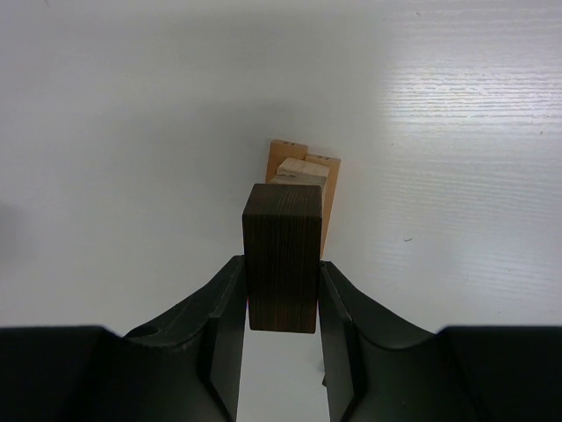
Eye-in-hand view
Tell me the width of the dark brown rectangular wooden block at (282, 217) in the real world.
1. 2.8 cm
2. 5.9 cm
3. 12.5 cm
1
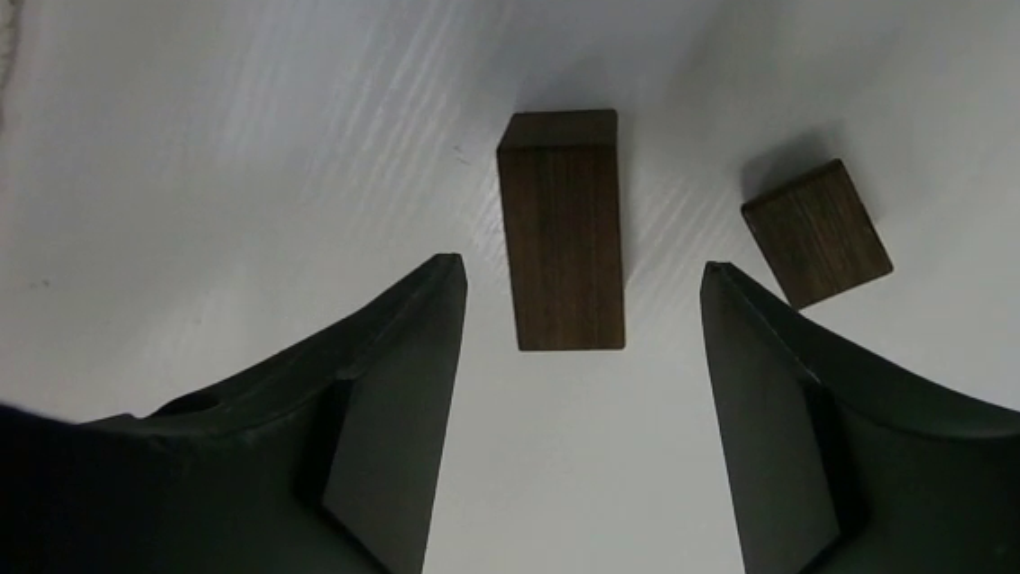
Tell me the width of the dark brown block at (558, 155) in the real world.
2.8 cm
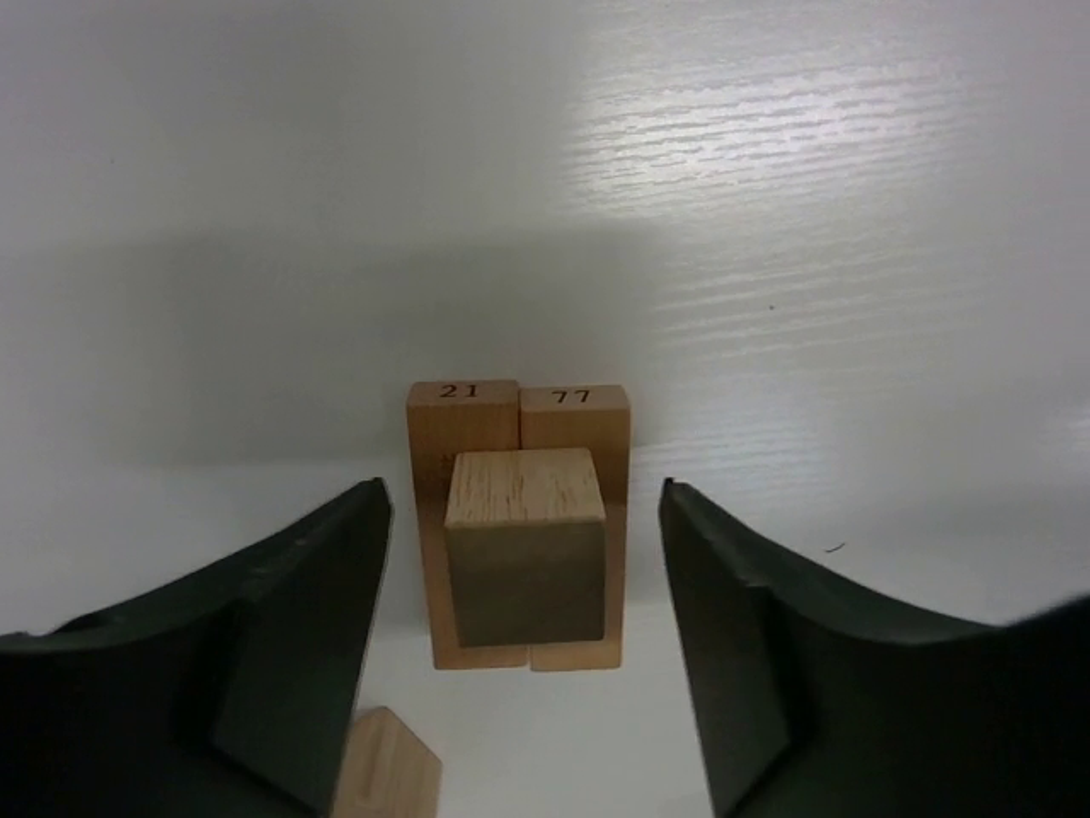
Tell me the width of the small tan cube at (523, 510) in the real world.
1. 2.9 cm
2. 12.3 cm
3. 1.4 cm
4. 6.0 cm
1
